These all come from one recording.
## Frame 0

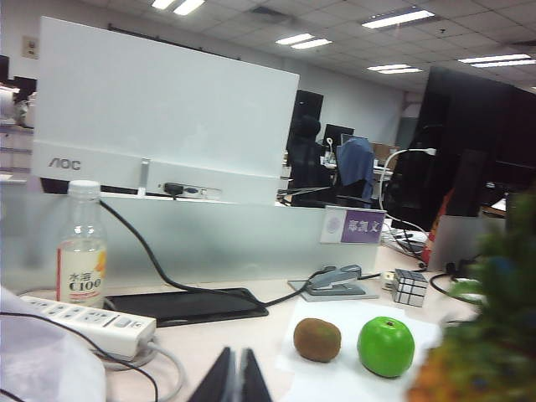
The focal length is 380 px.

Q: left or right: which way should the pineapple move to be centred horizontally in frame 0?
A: Left
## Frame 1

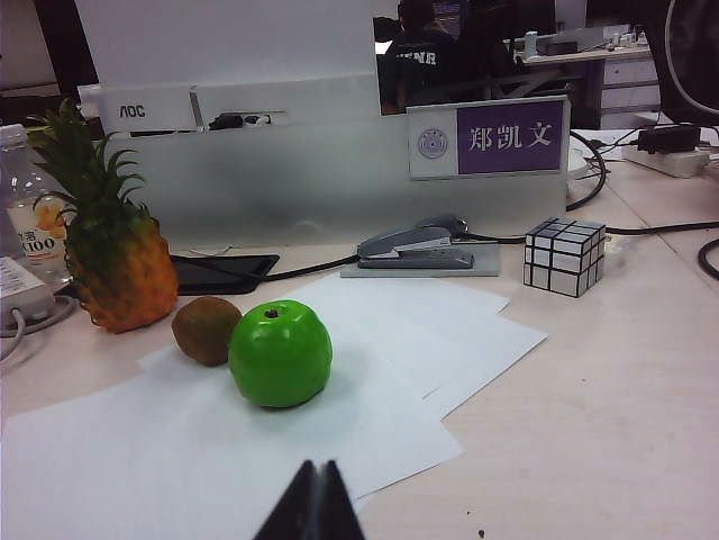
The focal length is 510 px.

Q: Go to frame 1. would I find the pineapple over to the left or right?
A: Left
